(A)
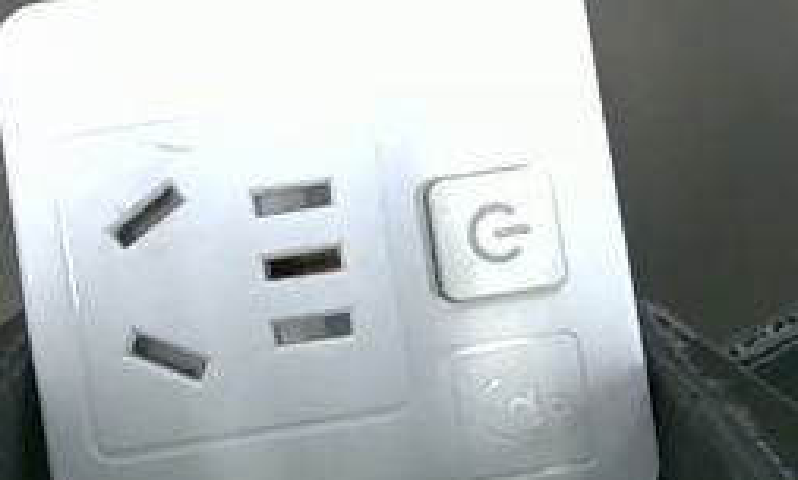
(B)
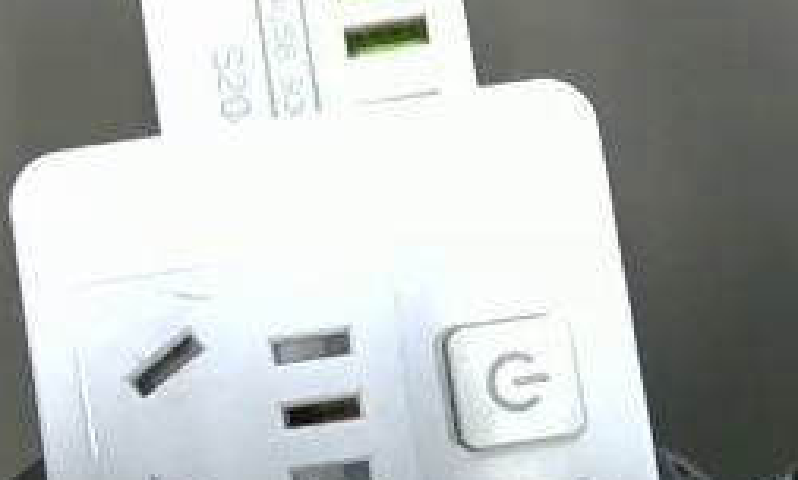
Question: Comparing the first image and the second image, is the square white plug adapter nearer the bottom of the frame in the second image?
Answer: yes

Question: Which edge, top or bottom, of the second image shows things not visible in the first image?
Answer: top

